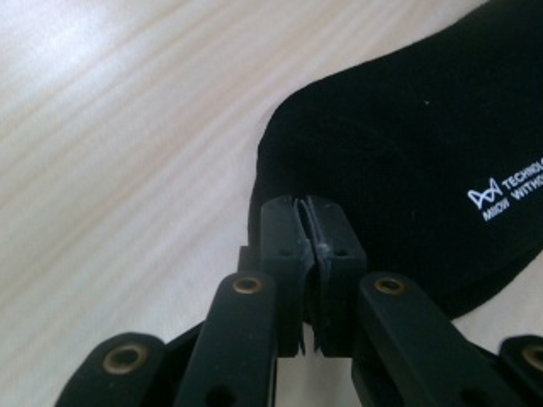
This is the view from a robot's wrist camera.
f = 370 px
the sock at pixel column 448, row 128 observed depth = 12 cm.
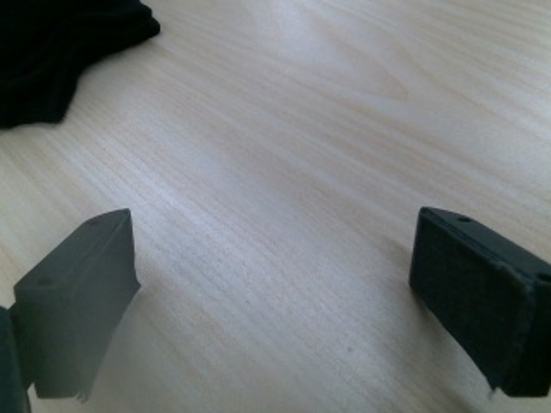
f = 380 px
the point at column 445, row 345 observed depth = 10 cm.
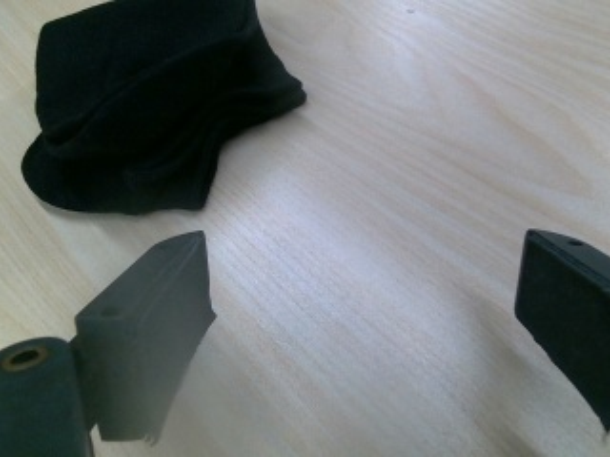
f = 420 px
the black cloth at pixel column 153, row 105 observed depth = 12 cm.
